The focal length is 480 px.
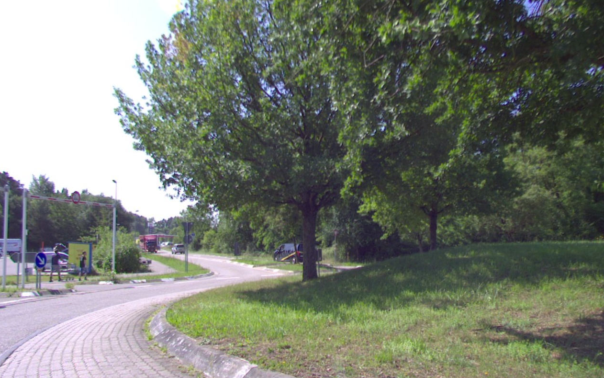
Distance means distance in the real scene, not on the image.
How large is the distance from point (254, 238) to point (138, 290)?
40.7 m

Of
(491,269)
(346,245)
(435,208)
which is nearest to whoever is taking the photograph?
(491,269)

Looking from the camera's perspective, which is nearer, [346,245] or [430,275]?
[430,275]

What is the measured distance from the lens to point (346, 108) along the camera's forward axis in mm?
5594

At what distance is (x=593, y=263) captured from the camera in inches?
330

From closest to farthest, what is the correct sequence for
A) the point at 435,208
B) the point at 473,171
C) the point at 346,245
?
the point at 473,171 → the point at 435,208 → the point at 346,245

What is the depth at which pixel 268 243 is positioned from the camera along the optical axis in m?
56.4

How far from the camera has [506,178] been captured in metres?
19.1

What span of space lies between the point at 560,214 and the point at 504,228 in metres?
6.41

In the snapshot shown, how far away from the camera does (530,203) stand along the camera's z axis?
102 ft

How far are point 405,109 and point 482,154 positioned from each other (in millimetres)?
15249

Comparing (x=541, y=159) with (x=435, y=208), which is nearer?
(x=435, y=208)

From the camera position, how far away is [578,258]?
9.05 m

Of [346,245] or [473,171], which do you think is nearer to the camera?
[473,171]

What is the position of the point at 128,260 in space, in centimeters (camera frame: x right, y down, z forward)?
(-1323, 532, 3631)

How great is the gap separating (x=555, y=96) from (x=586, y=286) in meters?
2.91

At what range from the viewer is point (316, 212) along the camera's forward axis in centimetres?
1364

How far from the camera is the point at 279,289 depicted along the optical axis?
14.2m

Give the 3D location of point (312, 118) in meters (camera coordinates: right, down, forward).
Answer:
(0.26, -1.63, 11.44)

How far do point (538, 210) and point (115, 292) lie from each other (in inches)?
1059

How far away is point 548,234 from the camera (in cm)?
3744

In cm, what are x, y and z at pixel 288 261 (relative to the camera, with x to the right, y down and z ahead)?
(-118, 631, 4251)

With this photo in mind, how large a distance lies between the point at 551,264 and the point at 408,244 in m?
33.0
